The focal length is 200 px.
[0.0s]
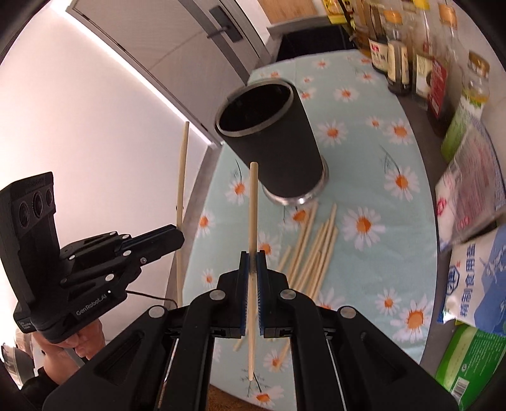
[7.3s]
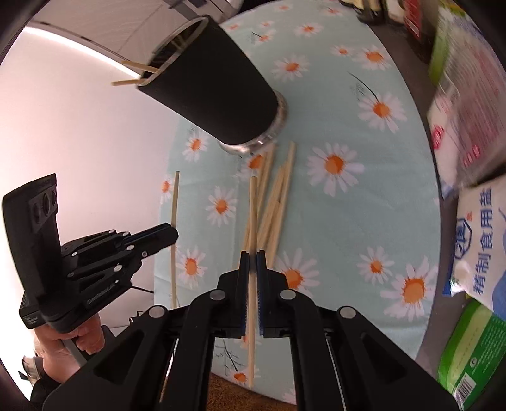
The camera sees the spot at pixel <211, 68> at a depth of 135 mm.
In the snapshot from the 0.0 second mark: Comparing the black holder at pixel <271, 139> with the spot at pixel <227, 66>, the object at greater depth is the spot at pixel <227, 66>.
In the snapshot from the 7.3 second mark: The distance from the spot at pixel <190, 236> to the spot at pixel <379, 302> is 266 mm.
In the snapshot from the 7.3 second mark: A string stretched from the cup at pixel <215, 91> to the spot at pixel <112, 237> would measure 171 mm.
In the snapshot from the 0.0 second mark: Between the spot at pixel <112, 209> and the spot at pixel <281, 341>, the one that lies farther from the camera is the spot at pixel <112, 209>.
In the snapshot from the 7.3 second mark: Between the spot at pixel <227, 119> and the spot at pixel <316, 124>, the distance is 106 mm.
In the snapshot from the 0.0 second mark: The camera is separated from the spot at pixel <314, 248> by 263 mm.
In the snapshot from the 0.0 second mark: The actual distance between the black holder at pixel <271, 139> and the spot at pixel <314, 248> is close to 163 mm.
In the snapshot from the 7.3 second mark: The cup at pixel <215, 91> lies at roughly 158 mm from the camera.
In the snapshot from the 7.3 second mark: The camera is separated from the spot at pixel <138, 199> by 1306 mm.
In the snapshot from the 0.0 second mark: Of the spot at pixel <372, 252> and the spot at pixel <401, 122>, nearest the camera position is the spot at pixel <372, 252>.
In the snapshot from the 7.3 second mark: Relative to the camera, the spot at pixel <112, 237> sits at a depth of 153 mm.
